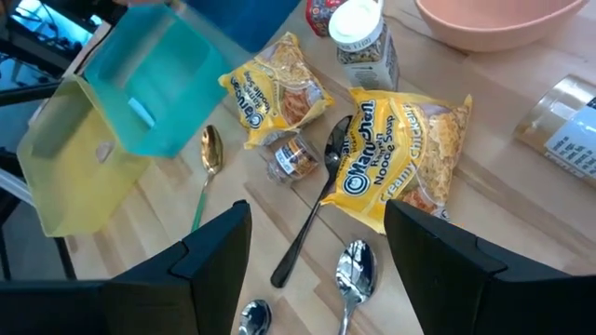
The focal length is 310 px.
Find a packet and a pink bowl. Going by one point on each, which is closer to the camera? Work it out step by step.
Packet: pixel (406, 131), depth: about 25.8 cm
Pink bowl: pixel (504, 17), depth: about 29.6 cm
Depths: 25.8 < 29.6
Closer: packet
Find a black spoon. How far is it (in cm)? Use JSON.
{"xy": [282, 273], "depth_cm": 33.4}
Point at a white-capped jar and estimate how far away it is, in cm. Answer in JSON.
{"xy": [358, 32], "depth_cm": 24.8}
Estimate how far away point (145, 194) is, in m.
0.471
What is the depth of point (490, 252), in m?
0.067
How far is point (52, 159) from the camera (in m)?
0.611
